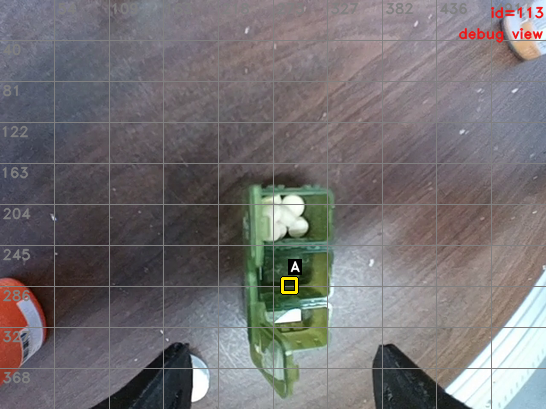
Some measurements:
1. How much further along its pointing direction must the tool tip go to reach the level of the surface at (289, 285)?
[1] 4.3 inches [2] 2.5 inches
2
